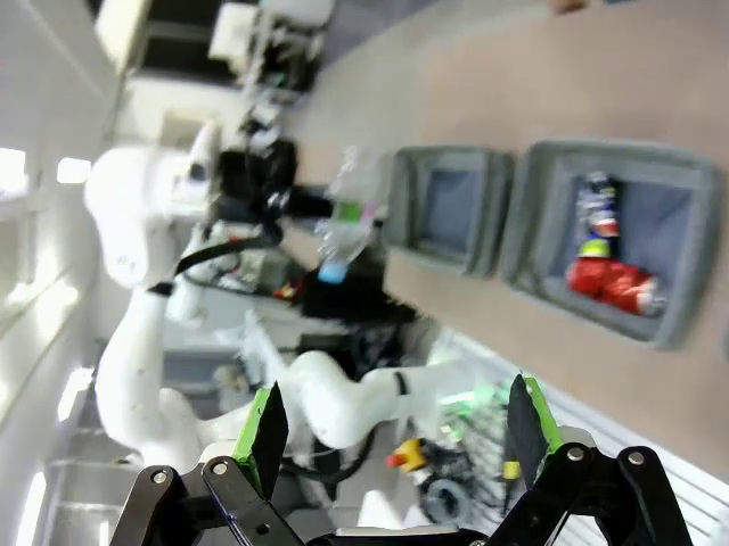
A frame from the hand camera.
Which is closer to where the photo was taken from, pixel [531, 249] or pixel [42, 463]?
Pixel [531, 249]
How far does the camera sit from pixel [18, 282]? Report lengths in m.
2.21 m
What's the camera depth reading for pixel [447, 44]? Report lengths in m.
2.32 m
i need the depth for pixel [437, 405]
Report lengths in m.
0.89 m
Taking 0.2 m as the threshold, is pixel [594, 224] beyond it from the camera? (yes/no)
Yes
Estimate the real-world distance between pixel [447, 44] and pixel [18, 282]. Report lengths in m.
3.30 m
How far into the scene is pixel [83, 444], counting from the camera? Report lengths in m.
3.07 m
